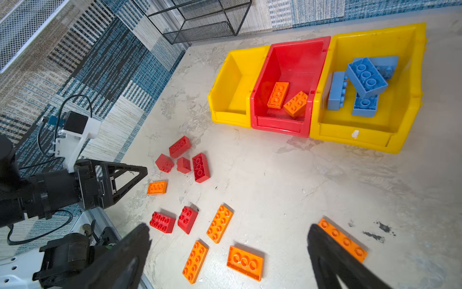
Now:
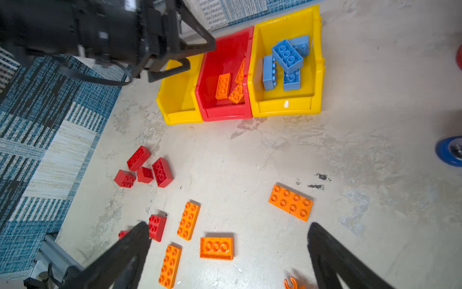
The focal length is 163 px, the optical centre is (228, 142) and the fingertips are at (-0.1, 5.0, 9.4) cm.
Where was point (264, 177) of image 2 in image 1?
[309, 205]
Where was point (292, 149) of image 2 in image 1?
[350, 184]
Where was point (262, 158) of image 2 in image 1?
[311, 184]
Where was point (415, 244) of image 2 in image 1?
out of view
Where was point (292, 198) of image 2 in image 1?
[342, 241]
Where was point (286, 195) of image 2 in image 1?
[335, 235]
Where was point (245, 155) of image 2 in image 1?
[291, 175]
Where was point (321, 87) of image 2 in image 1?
[409, 125]
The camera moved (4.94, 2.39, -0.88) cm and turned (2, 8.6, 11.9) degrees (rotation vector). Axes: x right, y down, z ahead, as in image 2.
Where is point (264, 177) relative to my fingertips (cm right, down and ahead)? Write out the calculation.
Match in image 1: (309, 205)
Lens distortion: small
With the camera's turn undone = (309, 205) rotated by (-2, -8.6, -11.9) degrees = (292, 192)
Parallax in x = 292 - 264 = 28 px
Pixels from centre = 292 - 228 = 64 px
Depth = (focal length * move right - pixels from centre * move ahead) / parallax = (163 * 4.94 - 64 * (-0.88)) / 28 = (805.22 - (-56.32)) / 28 = 861.54 / 28 = 30.8 cm
Right of the camera: about 6.8 cm
Down from the camera: about 6.2 cm
From the fingertips = (right, down, depth) - fingertips = (6.8, 6.2, 30.8) - (-0.1, 5.0, 9.4) = (6.9, 1.2, 21.4) cm
Would closing now pinch that exact spot? no
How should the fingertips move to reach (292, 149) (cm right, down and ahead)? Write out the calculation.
Match in image 1: (350, 184)
Lens distortion: small
With the camera's turn undone = (350, 184) rotated by (-2, -8.6, -11.9) degrees = (322, 164)
Parallax in x = 322 - 292 = 30 px
Pixels from centre = 322 - 228 = 94 px
Depth = (focal length * move right - pixels from centre * move ahead) / parallax = (163 * 4.94 - 94 * (-0.88)) / 30 = (805.22 - (-82.72)) / 30 = 887.94 / 30 = 29.6 cm
Right of the camera = (x - centre x) * depth / focal length = (292 - 228) * 29.6 / 163 = 11.6 cm
Down from the camera = (y - centre y) * depth / focal length = (149 - 142) * 29.6 / 163 = 1.3 cm
From the fingertips = (right, down, depth) - fingertips = (11.6, 1.3, 29.6) - (-0.1, 5.0, 9.4) = (11.7, -3.7, 20.2) cm
Would closing now pinch that exact spot? no
